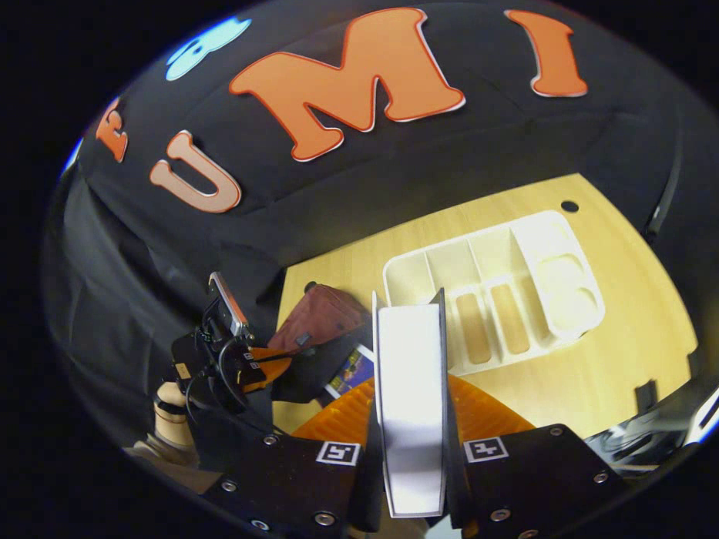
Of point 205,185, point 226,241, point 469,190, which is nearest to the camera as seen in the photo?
point 205,185

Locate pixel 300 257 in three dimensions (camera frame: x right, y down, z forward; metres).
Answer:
(-0.218, -0.049, 0.883)

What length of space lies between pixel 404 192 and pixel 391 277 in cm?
27.9

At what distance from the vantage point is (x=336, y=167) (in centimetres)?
49.6

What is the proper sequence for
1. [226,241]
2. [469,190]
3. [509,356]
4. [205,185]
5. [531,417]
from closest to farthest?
[531,417] < [509,356] < [205,185] < [469,190] < [226,241]

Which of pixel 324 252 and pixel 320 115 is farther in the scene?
pixel 324 252

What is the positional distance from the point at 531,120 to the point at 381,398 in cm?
61.0

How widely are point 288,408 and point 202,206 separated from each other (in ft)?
2.238

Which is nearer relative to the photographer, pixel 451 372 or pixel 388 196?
pixel 451 372

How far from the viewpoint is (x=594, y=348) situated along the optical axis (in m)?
0.293

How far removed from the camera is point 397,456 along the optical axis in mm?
85

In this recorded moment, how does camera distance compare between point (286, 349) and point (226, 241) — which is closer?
point (286, 349)

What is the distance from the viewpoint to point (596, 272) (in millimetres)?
373

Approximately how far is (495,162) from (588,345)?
523 mm

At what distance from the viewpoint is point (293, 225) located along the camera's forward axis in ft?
2.280

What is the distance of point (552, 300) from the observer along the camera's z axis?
288mm

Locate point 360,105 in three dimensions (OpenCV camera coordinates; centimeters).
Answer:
(-1.5, -32.7, 34.6)

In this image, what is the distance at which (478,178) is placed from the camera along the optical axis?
1.781ft

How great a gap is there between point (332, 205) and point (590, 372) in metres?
0.746

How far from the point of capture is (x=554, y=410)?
0.275 meters

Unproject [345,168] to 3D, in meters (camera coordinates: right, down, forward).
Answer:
(-0.038, -0.250, 0.501)

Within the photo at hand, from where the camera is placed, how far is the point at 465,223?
2.154ft

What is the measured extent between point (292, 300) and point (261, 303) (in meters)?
0.190
